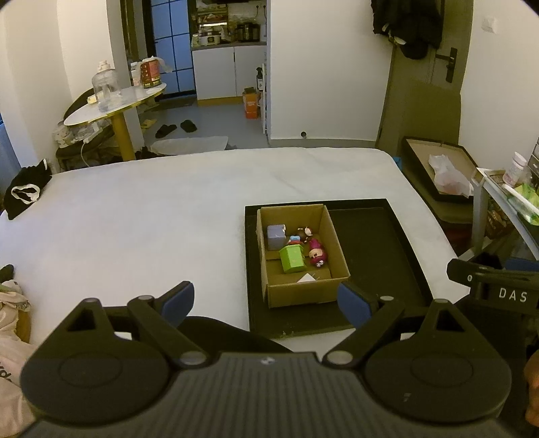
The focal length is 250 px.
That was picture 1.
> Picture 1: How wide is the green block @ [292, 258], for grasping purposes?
4.9 cm
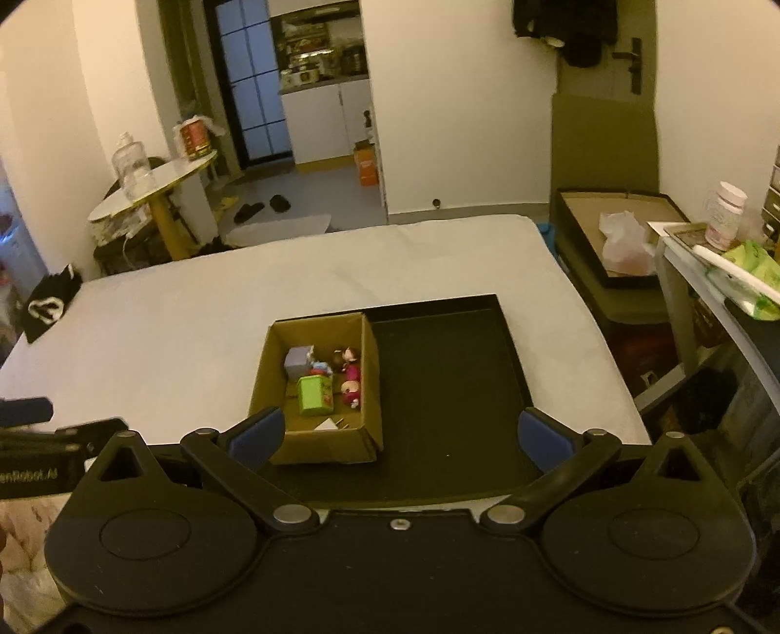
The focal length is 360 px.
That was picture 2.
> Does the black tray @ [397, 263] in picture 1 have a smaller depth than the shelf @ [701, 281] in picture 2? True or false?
False
